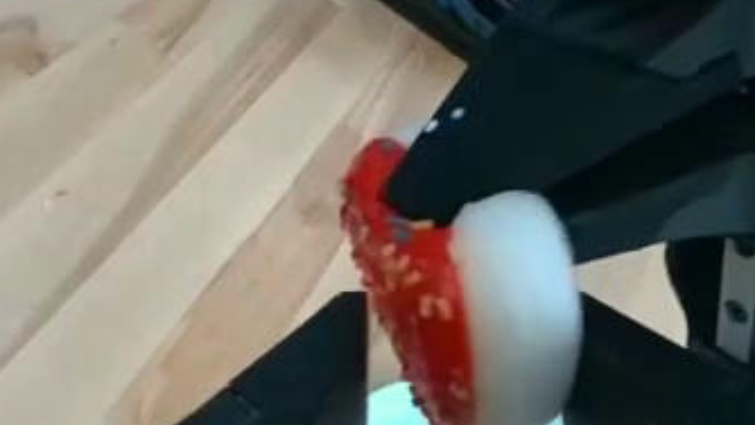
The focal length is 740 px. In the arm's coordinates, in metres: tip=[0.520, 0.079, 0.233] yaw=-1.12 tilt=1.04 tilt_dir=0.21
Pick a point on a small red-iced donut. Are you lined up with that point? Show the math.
Small red-iced donut: at (455, 313)
Where the gripper would land if lowered vertically: (479, 334)
Offset right in the image: about -0.012 m
Offset up in the image: about -0.006 m, ignoring height (the point only appears above the landing spot because of the viewpoint)
Image right, in the arm's axes = (cos(yaw), sin(yaw)) = (cos(-1.12), sin(-1.12)) = (0.436, -0.900)
Image up, in the arm's axes = (-sin(yaw), cos(yaw)) = (0.900, 0.436)
Move = offset right * image right + offset up * image up = -0.012 * (0.436, -0.900) + (-0.006) * (0.900, 0.436) = (-0.011, 0.008) m
Target = tip + move = (0.520, 0.079) + (-0.011, 0.008) = (0.509, 0.087) m
Distance to move = sqrt((-0.011)^2 + 0.008^2) = 0.014 m
Lined up (within 0.02 m)? 0.014 < 0.02, so yes
